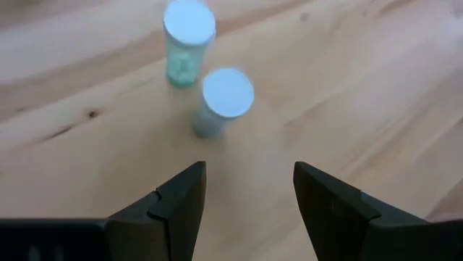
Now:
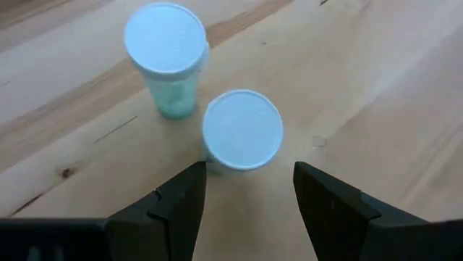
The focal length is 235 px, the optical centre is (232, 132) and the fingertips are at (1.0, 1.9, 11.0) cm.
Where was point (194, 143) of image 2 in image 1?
[190, 108]
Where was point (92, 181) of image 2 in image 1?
[111, 123]
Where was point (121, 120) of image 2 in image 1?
[139, 81]
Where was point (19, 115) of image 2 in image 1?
[65, 64]
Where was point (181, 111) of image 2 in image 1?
[184, 81]
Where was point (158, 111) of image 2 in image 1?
[167, 78]
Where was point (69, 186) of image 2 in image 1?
[93, 125]
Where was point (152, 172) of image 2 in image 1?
[154, 125]
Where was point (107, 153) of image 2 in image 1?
[125, 104]
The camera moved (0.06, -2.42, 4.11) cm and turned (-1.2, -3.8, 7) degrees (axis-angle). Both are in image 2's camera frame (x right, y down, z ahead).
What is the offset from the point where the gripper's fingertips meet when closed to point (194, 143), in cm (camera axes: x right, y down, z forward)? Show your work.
Same point in image 1: (190, 108)
Lens distortion: small
With the camera's turn undone = (190, 108) rotated by (1.2, 3.8, -7) degrees = (203, 108)
Disparity in y = 108 - 143 = -35 px
Pixels from centre = 108 - 132 = -24 px
Depth = (focal length * move down - pixels from centre * move ahead) / disparity = (235 * (-2.42) - (-24) * 4.11) / (-35) = (-568.7 - (-98.64)) / (-35) = -470.06 / (-35) = 13.4 cm
Right of the camera = (x - centre x) * depth / focal length = (194 - 232) * 13.4 / 235 = -2.2 cm
Down from the camera = (y - centre y) * depth / focal length = (143 - 132) * 13.4 / 235 = 0.6 cm
Offset = (right, down, depth) - fingertips = (-2.2, 0.6, 13.4) - (1.0, 1.9, 11.0) = (-3.2, -1.3, 2.4) cm
Between the fingers? no
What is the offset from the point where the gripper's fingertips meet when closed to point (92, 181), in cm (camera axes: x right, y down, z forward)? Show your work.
Same point in image 1: (111, 123)
Lens distortion: small
With the camera's turn undone = (111, 123) rotated by (1.2, 3.8, -7) degrees = (130, 132)
Disparity in y = 132 - 181 = -49 px
Pixels from centre = 132 - 132 = 0 px
Depth = (focal length * move down - pixels from centre * move ahead) / disparity = (235 * (-2.42) - 0 * 4.11) / (-49) = (-568.7 - 0) / (-49) = -568.7 / (-49) = 11.6 cm
Right of the camera = (x - centre x) * depth / focal length = (92 - 232) * 11.6 / 235 = -6.9 cm
Down from the camera = (y - centre y) * depth / focal length = (181 - 132) * 11.6 / 235 = 2.4 cm
Offset = (right, down, depth) - fingertips = (-6.9, 2.4, 11.6) - (1.0, 1.9, 11.0) = (-7.9, 0.5, 0.6) cm
Between the fingers? no
